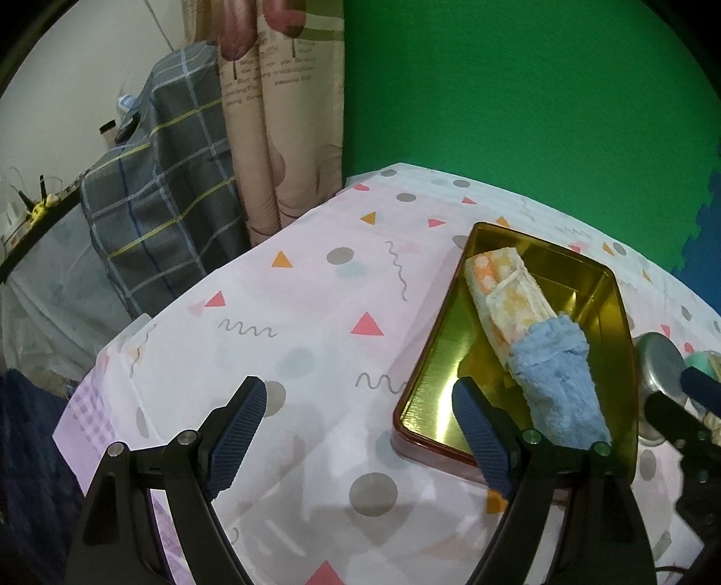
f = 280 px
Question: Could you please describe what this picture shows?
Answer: A robot's gripper jaws are over a table with a patterned white cover, where a shiny gold tray holds a yellow-and-orange cloth and a blue cloth, with a green wall and a curtain behind.

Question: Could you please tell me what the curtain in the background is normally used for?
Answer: A curtain is normally used to cover a window or screen off a space.

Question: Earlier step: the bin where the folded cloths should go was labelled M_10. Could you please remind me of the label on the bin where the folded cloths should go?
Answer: M_10

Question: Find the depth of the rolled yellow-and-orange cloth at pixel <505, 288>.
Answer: 20.5cm.

